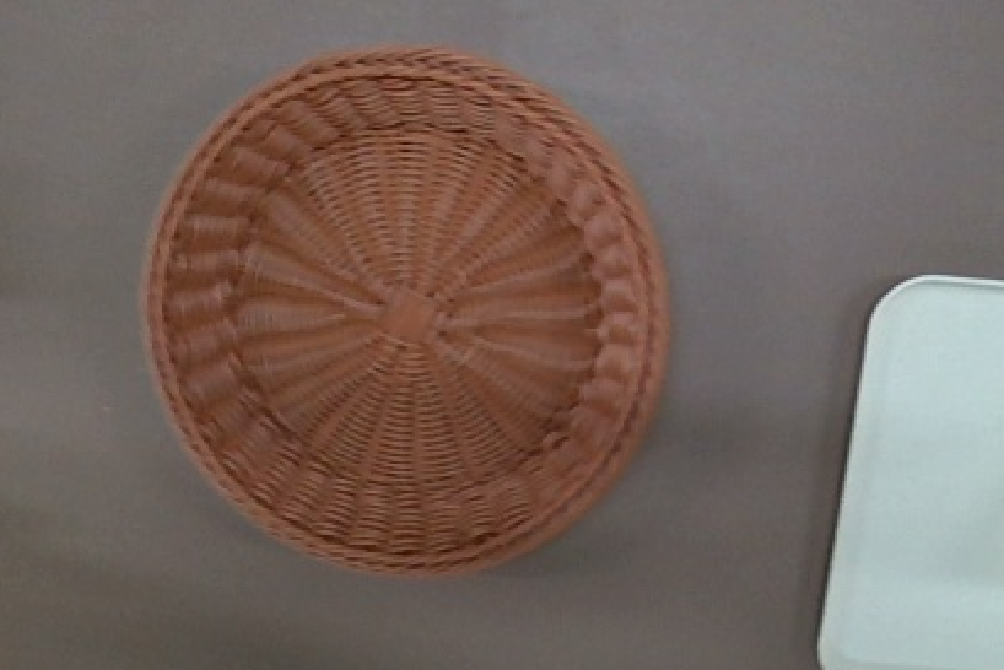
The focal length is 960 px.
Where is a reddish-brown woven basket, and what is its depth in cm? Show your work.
Position in the image: (406, 278)
Edge pixels: (406, 50), (406, 573)
Span in the image = 573 - 50 = 523 px
True span ≈ 28.7 cm
Distance from the camera = focal length × true span / span in the image = 960 × 28.7 / 523 = 52.7 cm
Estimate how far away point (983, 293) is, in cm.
55.2
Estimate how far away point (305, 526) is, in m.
0.566
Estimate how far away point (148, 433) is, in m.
0.608
